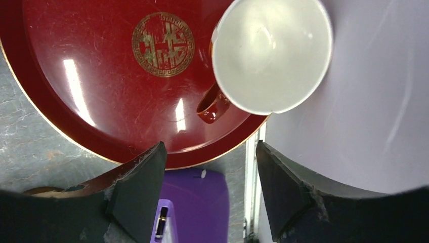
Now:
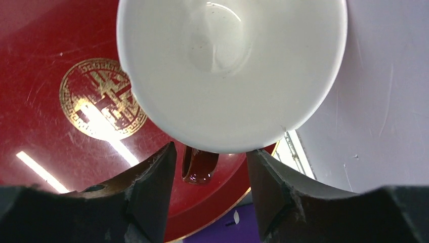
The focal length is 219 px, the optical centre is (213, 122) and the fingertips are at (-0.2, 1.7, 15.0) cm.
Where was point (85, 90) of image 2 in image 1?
[155, 31]
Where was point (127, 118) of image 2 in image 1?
[170, 64]
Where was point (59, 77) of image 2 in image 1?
[144, 14]
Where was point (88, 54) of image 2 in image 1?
[171, 11]
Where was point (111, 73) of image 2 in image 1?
[178, 30]
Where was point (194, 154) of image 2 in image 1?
[219, 98]
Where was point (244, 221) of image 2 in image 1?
[207, 180]
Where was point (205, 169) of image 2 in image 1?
[220, 112]
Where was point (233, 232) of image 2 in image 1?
[196, 183]
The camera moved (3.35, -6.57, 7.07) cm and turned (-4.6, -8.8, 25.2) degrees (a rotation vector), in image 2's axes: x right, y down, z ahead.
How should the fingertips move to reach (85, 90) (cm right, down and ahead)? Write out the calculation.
Match in image 1: (155, 31)
Lens distortion: small
Corrected for the turn = (155, 31) rotated by (4.6, 8.8, -25.2) degrees = (151, 41)
Shift in x = 151 - 85 = 66 px
Pixels from centre = 151 - 213 = -62 px
Depth = (focal length · move right - pixels from centre · move ahead) / shift = (219 · 3.35 - (-62) · 7.07) / 66 = (733.65 - (-438.34)) / 66 = 1171.99 / 66 = 17.8 cm
Right of the camera = (x - centre x) · depth / focal length = (85 - 213) · 17.8 / 219 = -10.4 cm
Down from the camera = (y - centre y) · depth / focal length = (90 - 122) · 17.8 / 219 = -2.6 cm
Offset = (right, down, depth) - fingertips = (-10.4, -2.6, 17.8) - (-0.2, 1.7, 15.0) = (-10.2, -4.3, 2.8) cm
Would closing now pinch that exact spot? no
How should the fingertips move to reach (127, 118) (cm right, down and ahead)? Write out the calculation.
Match in image 1: (170, 64)
Lens distortion: small
Corrected for the turn = (170, 64) rotated by (4.6, 8.8, -25.2) degrees = (178, 64)
Shift in y = 64 - 118 = -54 px
Pixels from centre = 64 - 122 = -58 px
Depth = (focal length · move down - pixels from centre · move ahead) / shift = (219 · (-6.57) - (-58) · 7.07) / (-54) = (-1438.83 - (-410.06)) / (-54) = -1028.77 / (-54) = 19.1 cm
Right of the camera = (x - centre x) · depth / focal length = (127 - 213) · 19.1 / 219 = -7.5 cm
Down from the camera = (y - centre y) · depth / focal length = (118 - 122) · 19.1 / 219 = -0.3 cm
Offset = (right, down, depth) - fingertips = (-7.5, -0.3, 19.1) - (-0.2, 1.7, 15.0) = (-7.3, -2.0, 4.1) cm
Would closing now pinch that exact spot? no
